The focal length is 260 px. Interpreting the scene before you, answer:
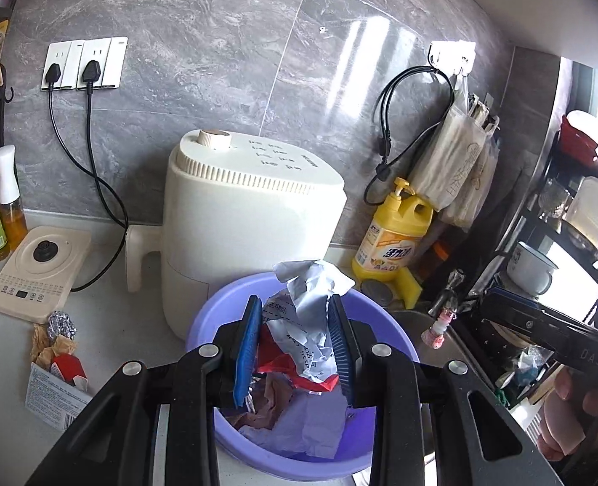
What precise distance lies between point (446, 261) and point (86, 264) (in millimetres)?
806

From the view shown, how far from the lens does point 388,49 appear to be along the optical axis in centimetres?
36.7

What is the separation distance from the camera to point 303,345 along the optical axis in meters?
0.112

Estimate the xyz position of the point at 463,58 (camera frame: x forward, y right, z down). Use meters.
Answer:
(0.394, 0.386, -0.424)

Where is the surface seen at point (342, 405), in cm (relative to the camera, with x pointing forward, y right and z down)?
(22.4, 4.5, 16.5)

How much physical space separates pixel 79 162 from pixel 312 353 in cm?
49.5

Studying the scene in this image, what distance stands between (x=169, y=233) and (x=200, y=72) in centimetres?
27.0

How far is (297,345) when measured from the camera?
11.2 cm

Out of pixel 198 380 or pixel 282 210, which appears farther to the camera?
pixel 282 210

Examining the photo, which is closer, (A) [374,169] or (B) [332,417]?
(B) [332,417]

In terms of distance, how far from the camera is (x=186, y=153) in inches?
8.45

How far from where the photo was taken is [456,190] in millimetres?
485

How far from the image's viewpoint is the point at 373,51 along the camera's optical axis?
0.366 m

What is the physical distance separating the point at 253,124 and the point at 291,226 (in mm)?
246

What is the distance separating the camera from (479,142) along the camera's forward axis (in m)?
0.427

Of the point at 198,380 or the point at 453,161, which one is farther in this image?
the point at 453,161

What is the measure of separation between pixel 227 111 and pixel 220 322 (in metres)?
0.334

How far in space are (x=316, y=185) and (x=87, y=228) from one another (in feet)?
1.501

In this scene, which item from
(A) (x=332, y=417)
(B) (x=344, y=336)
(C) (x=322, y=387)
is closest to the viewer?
(B) (x=344, y=336)

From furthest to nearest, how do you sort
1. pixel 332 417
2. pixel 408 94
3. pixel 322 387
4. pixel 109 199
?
pixel 408 94 → pixel 109 199 → pixel 332 417 → pixel 322 387

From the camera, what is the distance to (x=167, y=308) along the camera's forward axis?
0.310m

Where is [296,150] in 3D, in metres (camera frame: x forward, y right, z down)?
(0.359, -0.004, -0.134)

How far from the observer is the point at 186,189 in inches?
8.26
